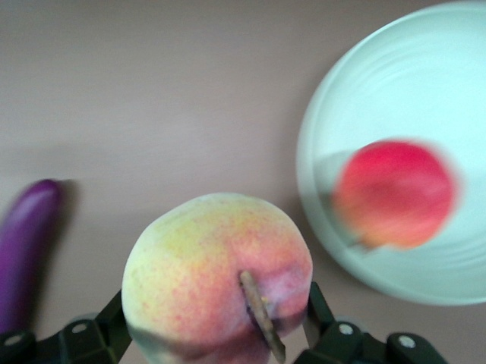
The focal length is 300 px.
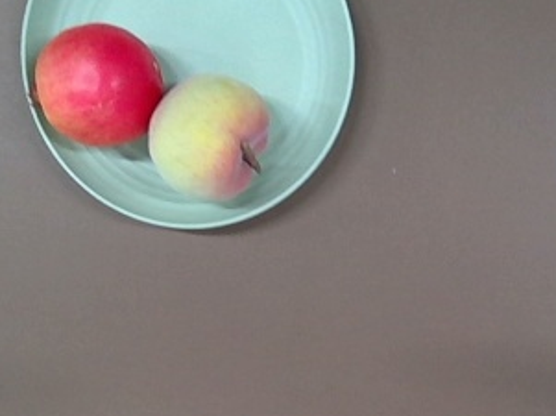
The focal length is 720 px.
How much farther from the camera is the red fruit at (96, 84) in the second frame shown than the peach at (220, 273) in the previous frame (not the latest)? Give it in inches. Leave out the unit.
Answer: 13.3
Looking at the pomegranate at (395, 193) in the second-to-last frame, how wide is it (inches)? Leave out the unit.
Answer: 2.9
